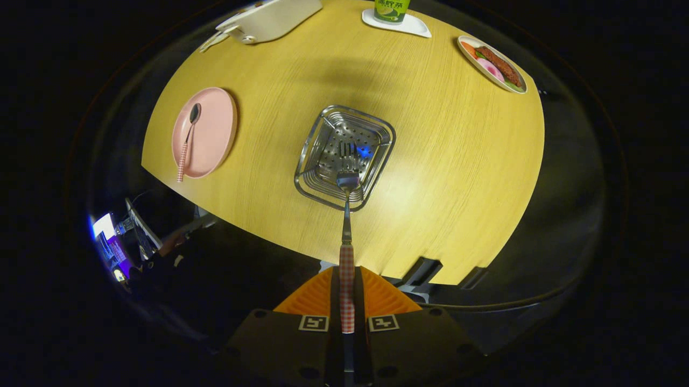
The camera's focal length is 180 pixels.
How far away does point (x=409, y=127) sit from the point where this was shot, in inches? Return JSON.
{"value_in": 9.0}

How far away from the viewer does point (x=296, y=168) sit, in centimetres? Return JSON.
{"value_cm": 25.4}

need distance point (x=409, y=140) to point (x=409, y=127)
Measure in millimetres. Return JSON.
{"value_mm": 24}

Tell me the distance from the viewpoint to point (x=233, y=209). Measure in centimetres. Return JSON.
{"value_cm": 29.9}

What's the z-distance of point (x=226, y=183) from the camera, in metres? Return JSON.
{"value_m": 0.282}

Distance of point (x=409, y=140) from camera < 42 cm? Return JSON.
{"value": true}

